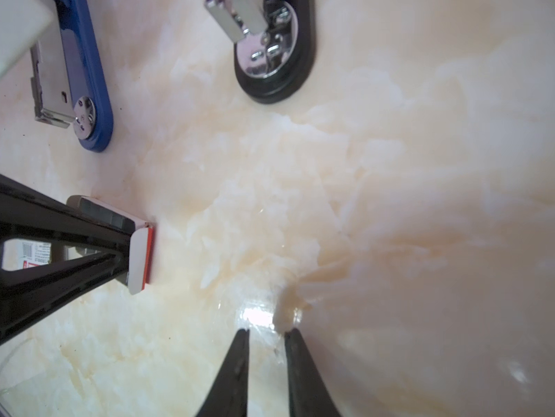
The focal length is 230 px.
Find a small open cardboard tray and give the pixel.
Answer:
[97,213]

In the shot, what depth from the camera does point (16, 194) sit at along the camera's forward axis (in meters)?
0.098

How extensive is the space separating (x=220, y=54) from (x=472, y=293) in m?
0.141

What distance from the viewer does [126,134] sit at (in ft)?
0.503

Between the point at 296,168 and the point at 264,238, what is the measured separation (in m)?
0.034

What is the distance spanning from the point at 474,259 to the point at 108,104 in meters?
0.216

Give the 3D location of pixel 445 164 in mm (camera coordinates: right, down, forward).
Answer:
(55, -13, 79)

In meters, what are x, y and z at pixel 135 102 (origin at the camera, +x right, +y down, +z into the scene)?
(-0.093, -0.065, 0.149)

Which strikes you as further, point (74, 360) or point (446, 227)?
point (74, 360)

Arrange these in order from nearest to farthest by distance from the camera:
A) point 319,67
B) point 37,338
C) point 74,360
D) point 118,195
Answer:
1. point 319,67
2. point 118,195
3. point 74,360
4. point 37,338

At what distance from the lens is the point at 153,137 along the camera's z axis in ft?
0.465

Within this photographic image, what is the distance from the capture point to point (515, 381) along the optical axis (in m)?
0.073

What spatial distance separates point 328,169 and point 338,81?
3.3 centimetres

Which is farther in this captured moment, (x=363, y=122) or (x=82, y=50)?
(x=82, y=50)

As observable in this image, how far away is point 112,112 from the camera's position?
0.524 ft

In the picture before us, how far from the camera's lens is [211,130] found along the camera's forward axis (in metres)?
0.122

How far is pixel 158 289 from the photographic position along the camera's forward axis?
0.464 feet

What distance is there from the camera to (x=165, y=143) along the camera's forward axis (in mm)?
137
